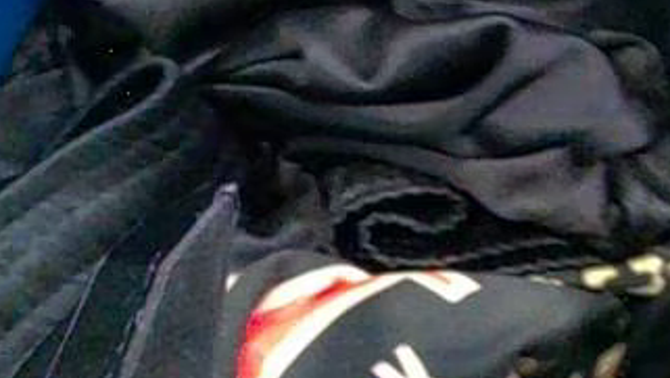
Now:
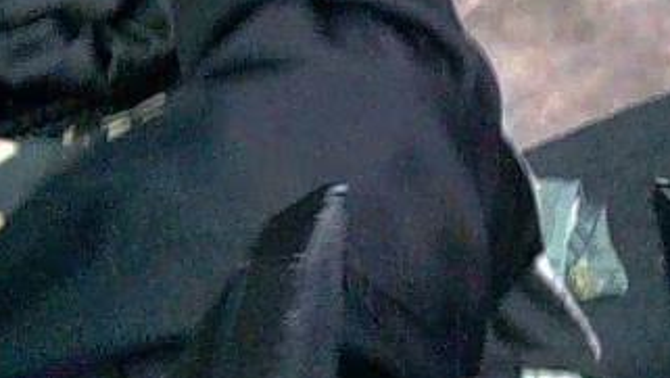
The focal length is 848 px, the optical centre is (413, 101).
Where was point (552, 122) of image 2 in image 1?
out of view
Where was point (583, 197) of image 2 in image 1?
out of view
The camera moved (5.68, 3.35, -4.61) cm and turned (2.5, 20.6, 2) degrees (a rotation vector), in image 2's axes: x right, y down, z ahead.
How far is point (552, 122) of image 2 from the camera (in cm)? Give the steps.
Match in image 1: out of view, so can't triangulate
Depth ≈ 79.8 cm
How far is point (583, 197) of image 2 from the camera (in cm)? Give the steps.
Match in image 1: out of view, so can't triangulate
Depth ≈ 76.6 cm
